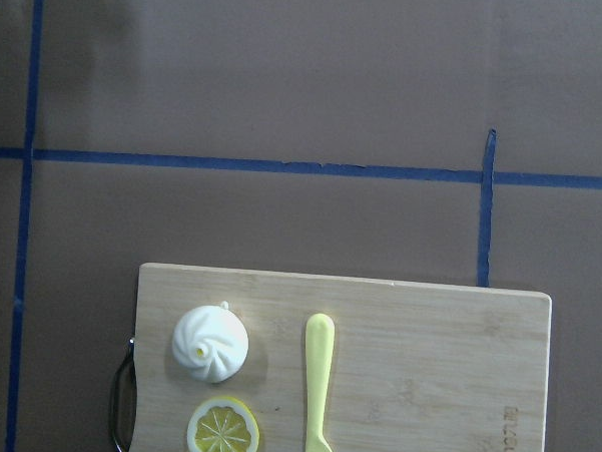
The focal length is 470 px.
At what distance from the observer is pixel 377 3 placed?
15.27 inches

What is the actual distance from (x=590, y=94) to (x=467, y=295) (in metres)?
0.187

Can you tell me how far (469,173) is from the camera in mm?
375

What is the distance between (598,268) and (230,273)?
29.1cm

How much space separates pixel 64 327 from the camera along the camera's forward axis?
41.6cm

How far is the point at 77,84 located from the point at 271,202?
8.16 inches

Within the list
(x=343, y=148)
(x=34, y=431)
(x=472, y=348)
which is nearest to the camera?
(x=472, y=348)

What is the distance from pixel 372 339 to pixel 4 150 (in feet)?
1.206

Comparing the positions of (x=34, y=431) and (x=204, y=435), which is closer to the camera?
(x=204, y=435)

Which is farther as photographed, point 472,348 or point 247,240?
point 247,240

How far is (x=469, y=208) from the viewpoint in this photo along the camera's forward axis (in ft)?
1.228

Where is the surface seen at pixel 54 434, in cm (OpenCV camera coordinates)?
(-21.8, 18.4, 41.4)

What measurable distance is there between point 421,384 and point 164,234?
245 millimetres

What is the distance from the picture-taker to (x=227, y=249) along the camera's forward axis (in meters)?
0.399

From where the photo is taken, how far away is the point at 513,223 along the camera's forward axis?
0.370m

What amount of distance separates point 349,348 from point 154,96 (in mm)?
271

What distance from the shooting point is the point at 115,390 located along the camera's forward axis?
1.339ft

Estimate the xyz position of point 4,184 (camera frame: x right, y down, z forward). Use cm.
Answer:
(-27.0, -3.7, 42.6)

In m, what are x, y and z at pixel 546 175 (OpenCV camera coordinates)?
(0.195, -0.040, 0.367)

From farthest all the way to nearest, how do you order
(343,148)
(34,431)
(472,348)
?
(34,431)
(343,148)
(472,348)

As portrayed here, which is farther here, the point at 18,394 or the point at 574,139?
the point at 18,394

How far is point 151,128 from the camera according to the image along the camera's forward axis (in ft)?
1.345

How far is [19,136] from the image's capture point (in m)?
0.426
